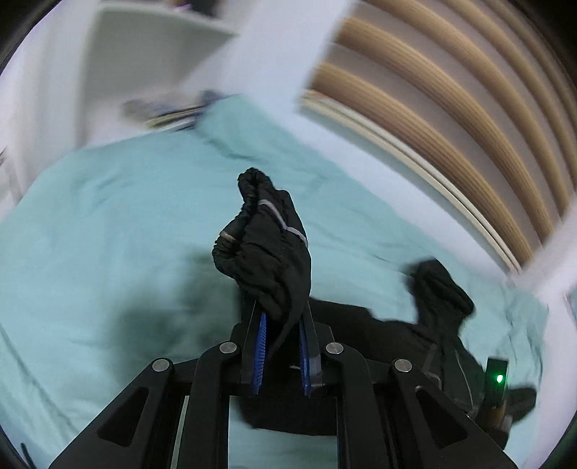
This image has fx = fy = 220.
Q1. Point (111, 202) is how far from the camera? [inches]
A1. approx. 12.1 inches

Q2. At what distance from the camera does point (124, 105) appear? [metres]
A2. approx. 0.484 metres

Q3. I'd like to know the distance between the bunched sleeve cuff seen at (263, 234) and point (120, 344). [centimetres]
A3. approx. 25.2 centimetres

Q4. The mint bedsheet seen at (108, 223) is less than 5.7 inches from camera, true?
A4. no

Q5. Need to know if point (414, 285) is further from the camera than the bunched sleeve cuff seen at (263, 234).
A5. yes

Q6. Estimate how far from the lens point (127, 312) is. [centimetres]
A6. approx. 22.9 centimetres

